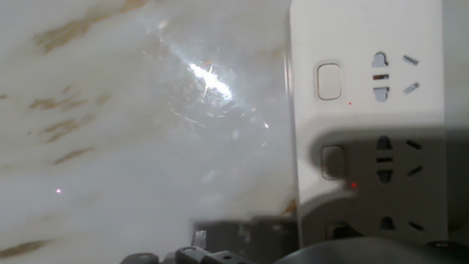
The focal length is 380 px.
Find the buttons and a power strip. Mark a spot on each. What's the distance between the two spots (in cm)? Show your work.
Buttons: at (329, 81), depth ≈ 20.3 cm
Power strip: at (428, 84), depth ≈ 19.7 cm
Gap across the image ≈ 4.9 cm
Depth gap = 20.3 - 19.7 = 0.6 cm
Straight-line distance = sqrt(gap across the image^2 + depth gap^2) = sqrt(4.9^2 + 0.6^2) = 4.9 cm
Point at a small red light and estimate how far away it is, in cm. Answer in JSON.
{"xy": [355, 185], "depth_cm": 20.6}
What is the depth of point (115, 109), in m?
0.25
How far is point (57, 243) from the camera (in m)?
0.26
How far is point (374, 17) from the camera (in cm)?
19.7
